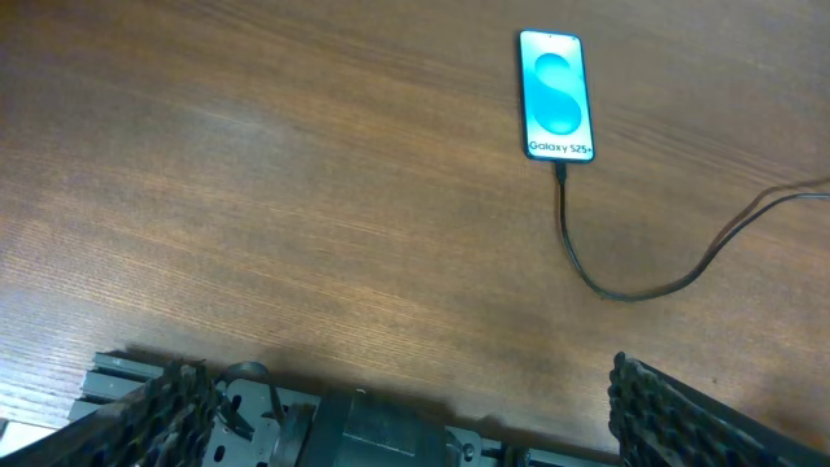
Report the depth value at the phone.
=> approximately 45.9 cm
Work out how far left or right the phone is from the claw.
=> right 15.0 cm
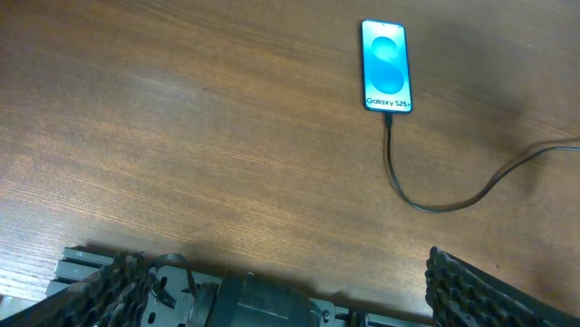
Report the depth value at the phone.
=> approximately 45.6 cm
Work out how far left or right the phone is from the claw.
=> right 14.6 cm
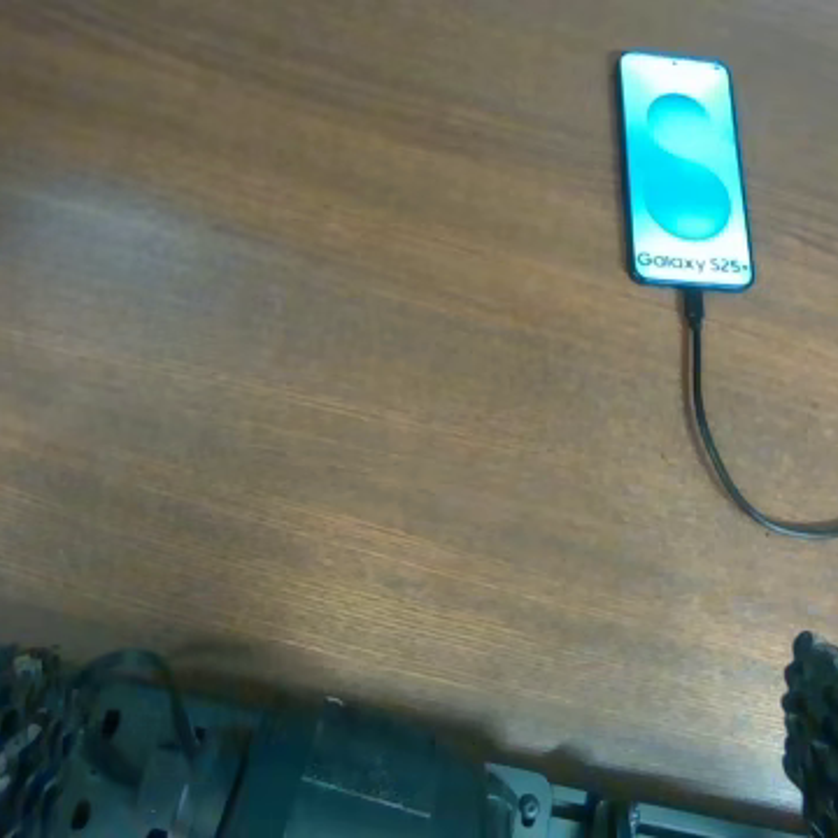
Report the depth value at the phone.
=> approximately 45.9 cm
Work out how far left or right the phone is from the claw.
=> right 14.7 cm
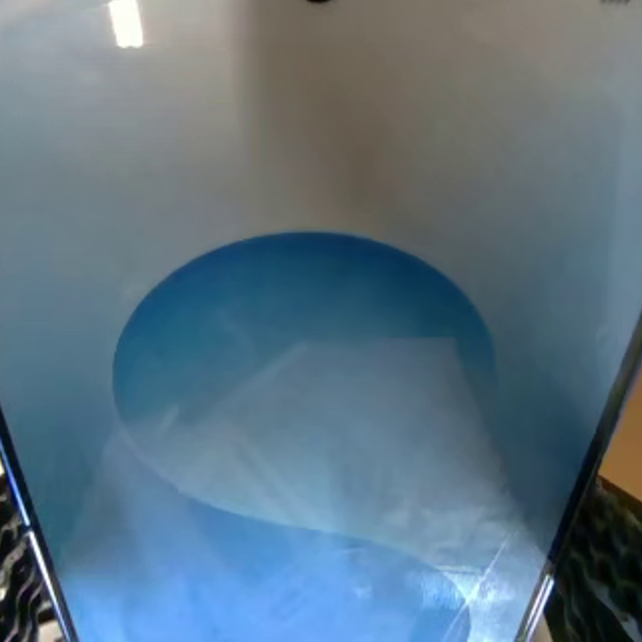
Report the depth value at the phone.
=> approximately 6.2 cm
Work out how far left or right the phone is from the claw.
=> right 0.1 cm
